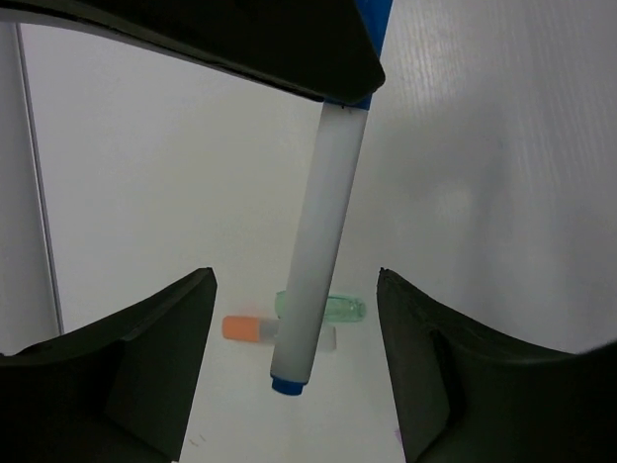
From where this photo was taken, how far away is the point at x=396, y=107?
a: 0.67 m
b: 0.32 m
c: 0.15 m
b: 0.32 m

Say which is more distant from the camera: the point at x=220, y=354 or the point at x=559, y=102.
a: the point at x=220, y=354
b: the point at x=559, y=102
a: the point at x=220, y=354

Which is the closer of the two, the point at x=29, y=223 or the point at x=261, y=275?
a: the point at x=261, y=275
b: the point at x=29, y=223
a: the point at x=261, y=275

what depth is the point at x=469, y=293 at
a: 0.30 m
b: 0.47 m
a: 0.30 m

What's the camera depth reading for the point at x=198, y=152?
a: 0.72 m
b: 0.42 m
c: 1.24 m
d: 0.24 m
b: 0.42 m

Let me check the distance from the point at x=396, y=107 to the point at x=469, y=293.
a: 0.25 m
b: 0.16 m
b: 0.16 m

